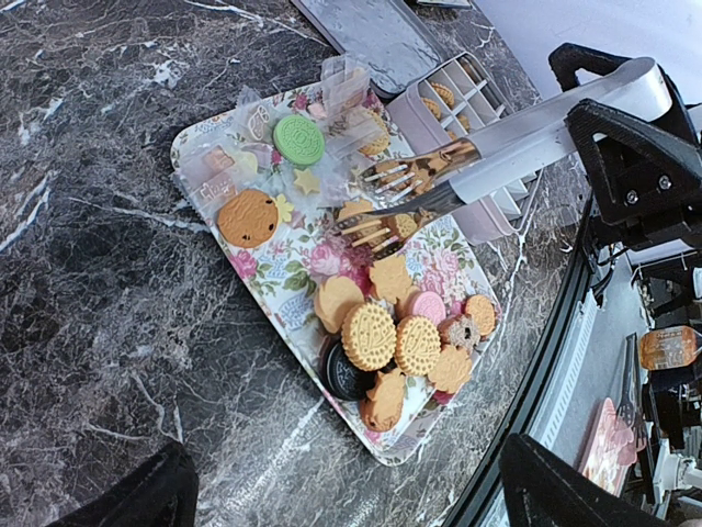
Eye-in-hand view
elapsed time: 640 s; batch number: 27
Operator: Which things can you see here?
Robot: I can see cookies, a floral tray, fork-ended tongs, a compartmented box, a metal tray and a dark marbled surface.
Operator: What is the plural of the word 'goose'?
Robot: The plural of 'goose' is 'geese'.
Operator: Check: the floral tray @ (320, 264) nearer than 20 inches to camera? Yes or no?
Robot: yes
Operator: How far apart, point to point, are the surface at (283, 157) and the cookies @ (371, 335), in inches?
Robot: 5.8
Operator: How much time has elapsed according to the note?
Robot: The elapsed time is 640 s.
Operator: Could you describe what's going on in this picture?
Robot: A flowery tray holding an assortment of cookies sits on a dark marbled surface with pale veins. A pair of metal tongs with fork-like ends reaches over it from the upper right. A pale box with compartments and a metal tray are nearby.
Operator: camera to the surface at (63, 390) longer than camera to the surface at (384, 450)? Yes or no?
Robot: no
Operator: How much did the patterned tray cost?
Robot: The photo can't tell me that.
Operator: The surface at (132, 216) or the cookies @ (371, 335), farther from camera?
Robot: cookies @ (371, 335)
